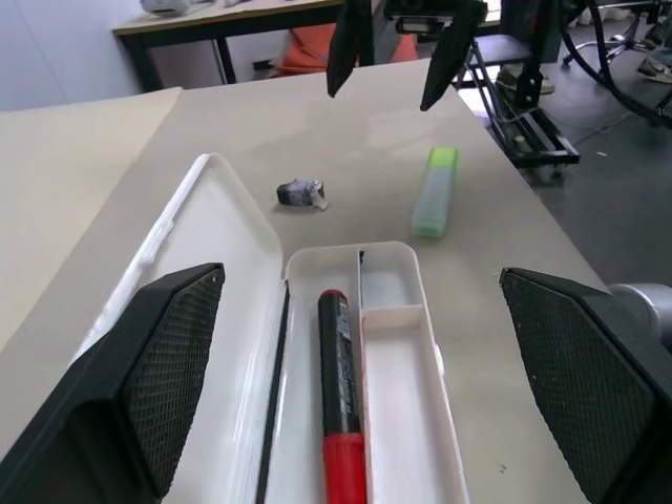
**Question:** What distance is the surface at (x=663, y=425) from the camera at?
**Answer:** 0.054 m.

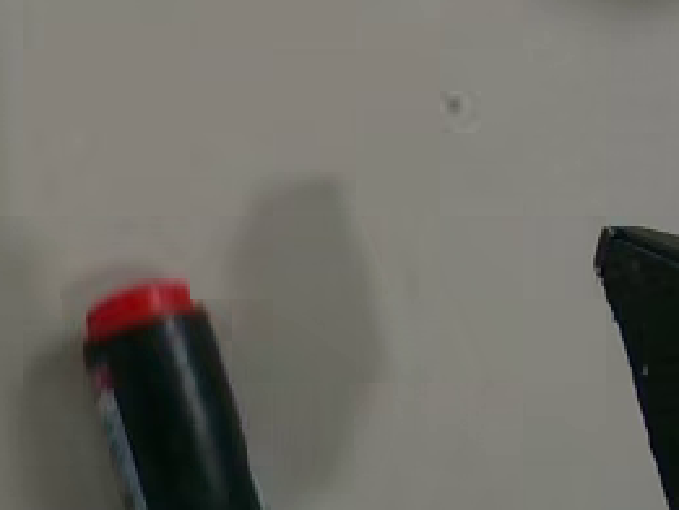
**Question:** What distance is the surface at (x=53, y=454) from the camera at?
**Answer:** 0.150 m.

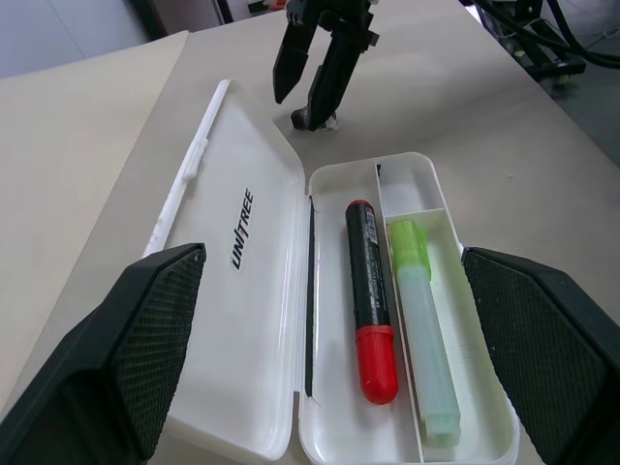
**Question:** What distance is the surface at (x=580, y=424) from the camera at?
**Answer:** 0.060 m.

